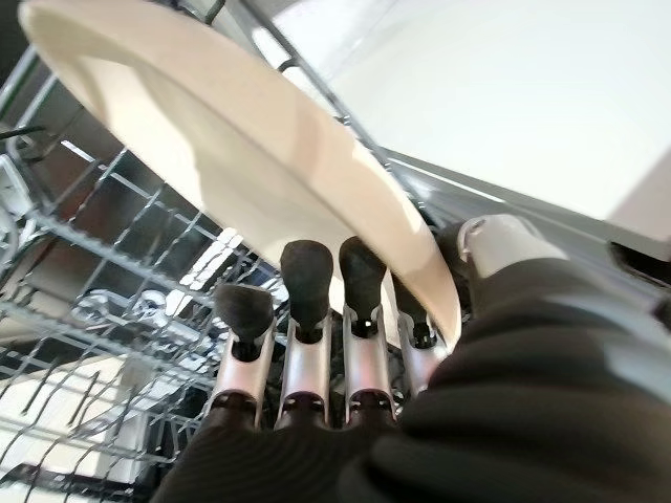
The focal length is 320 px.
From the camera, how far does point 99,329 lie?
30.0 cm

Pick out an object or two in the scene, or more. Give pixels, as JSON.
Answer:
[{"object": "plate", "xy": [241, 137]}, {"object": "pale dish", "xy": [304, 157]}, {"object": "rack wires", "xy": [94, 210]}]

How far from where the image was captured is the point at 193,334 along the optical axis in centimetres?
33.9
